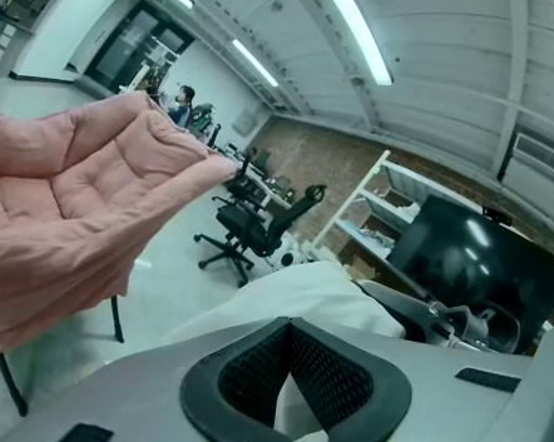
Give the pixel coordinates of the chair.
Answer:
(54, 205)

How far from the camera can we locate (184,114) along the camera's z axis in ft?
7.123

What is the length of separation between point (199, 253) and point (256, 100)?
4.961m

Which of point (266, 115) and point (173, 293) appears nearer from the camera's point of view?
point (173, 293)

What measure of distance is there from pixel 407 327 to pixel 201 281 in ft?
4.710

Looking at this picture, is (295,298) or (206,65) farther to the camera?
(206,65)

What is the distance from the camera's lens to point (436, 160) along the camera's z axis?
6.697 feet

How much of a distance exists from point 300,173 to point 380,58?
2490mm

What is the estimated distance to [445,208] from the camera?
1.249 meters

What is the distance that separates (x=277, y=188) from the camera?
10.820 feet

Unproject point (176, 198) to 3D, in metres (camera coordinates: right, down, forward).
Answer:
(-0.252, -0.057, 0.445)

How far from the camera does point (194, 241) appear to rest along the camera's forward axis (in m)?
1.769

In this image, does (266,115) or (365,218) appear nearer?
(365,218)

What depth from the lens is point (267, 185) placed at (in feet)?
11.258

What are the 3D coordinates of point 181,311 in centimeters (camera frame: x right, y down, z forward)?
(-57.1, 53.2, 99.7)

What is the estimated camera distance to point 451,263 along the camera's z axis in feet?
3.540

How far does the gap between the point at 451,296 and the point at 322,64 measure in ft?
11.487

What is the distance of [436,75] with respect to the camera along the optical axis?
1.338 meters
